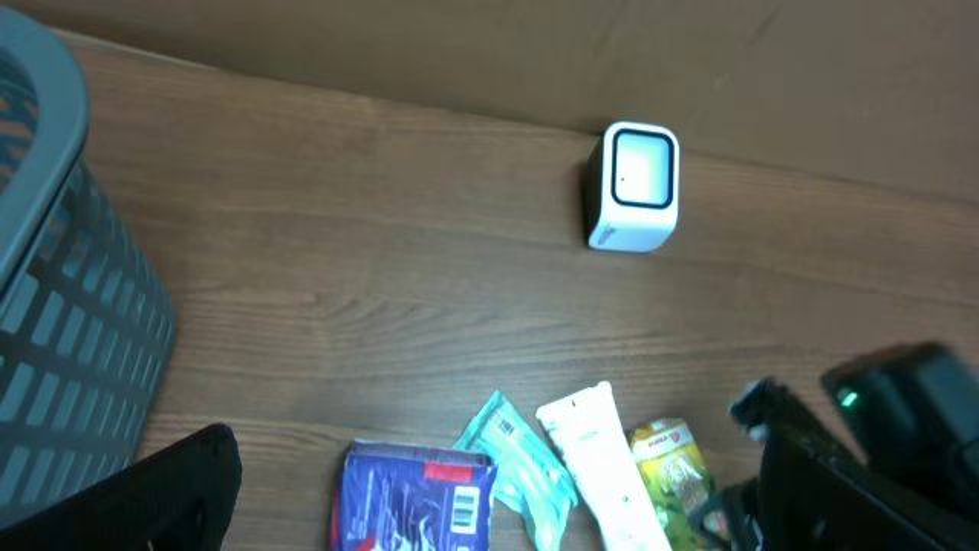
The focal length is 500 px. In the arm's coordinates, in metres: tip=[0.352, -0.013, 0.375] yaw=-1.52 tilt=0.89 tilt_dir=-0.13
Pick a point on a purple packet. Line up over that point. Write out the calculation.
Purple packet: at (413, 505)
Spot straight below the gripper: (397, 481)
Gap right in the image ≈ 0.014 m
Gap up in the image ≈ -0.017 m
Image right, in the arm's axes = (cos(yaw), sin(yaw)) = (cos(-1.52), sin(-1.52)) = (0.051, -0.999)
Image up, in the arm's axes = (-sin(yaw), cos(yaw)) = (0.999, 0.051)
Move = gap right * image right + gap up * image up = 0.014 * (0.051, -0.999) + (-0.017) * (0.999, 0.051) = (-0.016, -0.015) m
Target = tip + move = (0.352, -0.013) + (-0.016, -0.015) = (0.336, -0.028) m
Length of the move = sqrt((-0.016)^2 + (-0.015)^2) = 0.022 m
Already lined up (within 0.02 m)? 0.022 >= 0.02, so no
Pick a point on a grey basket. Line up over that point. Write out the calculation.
Grey basket: at (86, 306)
Spot straight below the gripper: (397, 481)
Gap right in the image ≈ -0.188 m
Gap up in the image ≈ 0.087 m
Image right, in the arm's axes = (cos(yaw), sin(yaw)) = (cos(-1.52), sin(-1.52)) = (0.051, -0.999)
Image up, in the arm's axes = (-sin(yaw), cos(yaw)) = (0.999, 0.051)
Move = gap right * image right + gap up * image up = -0.188 * (0.051, -0.999) + 0.087 * (0.999, 0.051) = (0.077, 0.192) m
Target = tip + move = (0.352, -0.013) + (0.077, 0.192) = (0.429, 0.179) m
Length of the move = sqrt(0.077^2 + 0.192^2) = 0.207 m
Already lined up (within 0.02 m)? 0.207 >= 0.02, so no
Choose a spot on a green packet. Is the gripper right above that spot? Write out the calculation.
Green packet: at (536, 484)
Spot straight below the gripper: (397, 481)
Gap right in the image ≈ 0.122 m
Gap up in the image ≈ 0.000 m
Image right, in the arm's axes = (cos(yaw), sin(yaw)) = (cos(-1.52), sin(-1.52)) = (0.051, -0.999)
Image up, in the arm's axes = (-sin(yaw), cos(yaw)) = (0.999, 0.051)
Move = gap right * image right + gap up * image up = 0.122 * (0.051, -0.999) + 0.000 * (0.999, 0.051) = (0.006, -0.122) m
Target = tip + move = (0.352, -0.013) + (0.006, -0.122) = (0.358, -0.135) m
Length of the move = sqrt(0.006^2 + (-0.122)^2) = 0.122 m
Lined up (within 0.02 m)? 0.122 >= 0.02, so no
